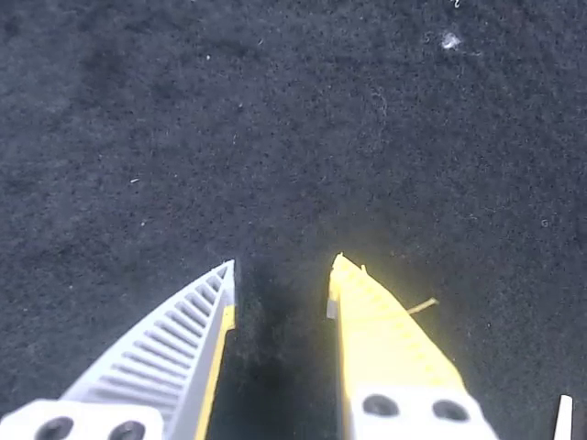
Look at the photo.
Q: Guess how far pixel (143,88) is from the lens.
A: 141 mm.
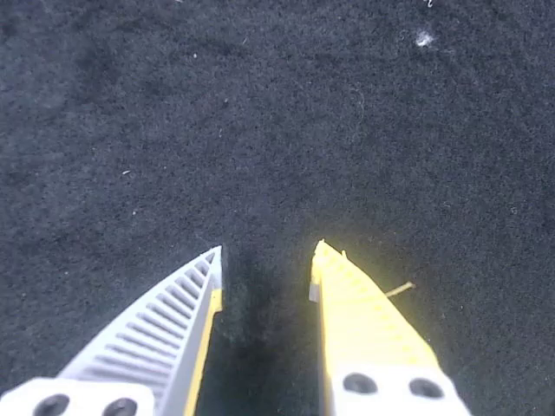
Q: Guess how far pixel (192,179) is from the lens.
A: 146 mm.
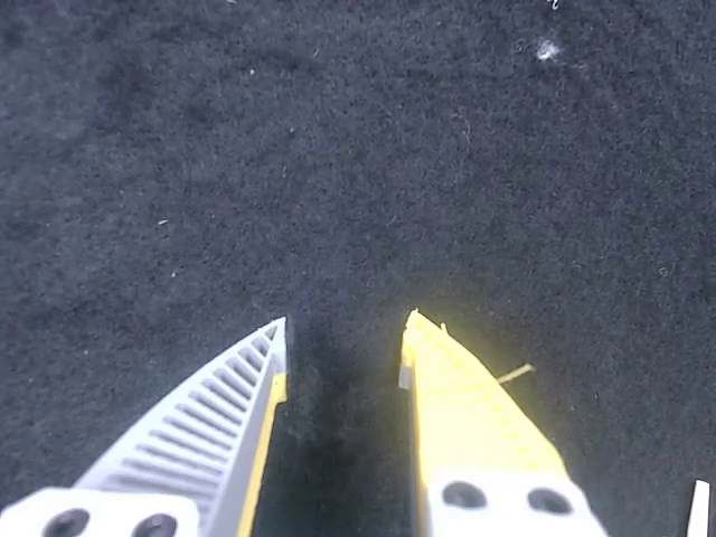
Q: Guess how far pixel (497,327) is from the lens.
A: 166 mm.
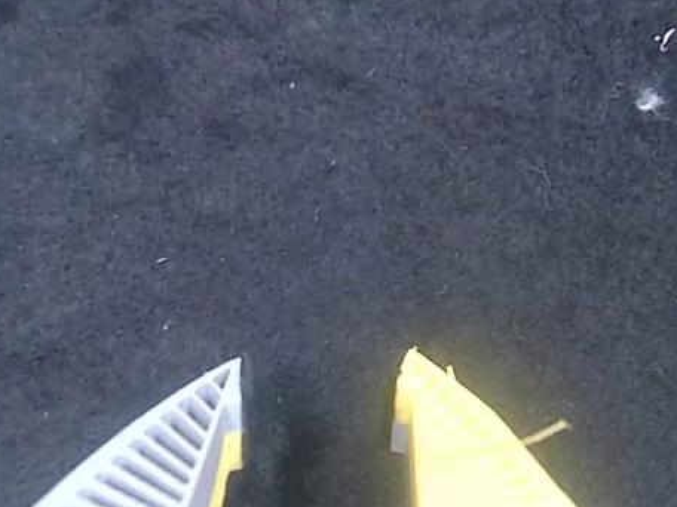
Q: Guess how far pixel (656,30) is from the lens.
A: 189 mm.
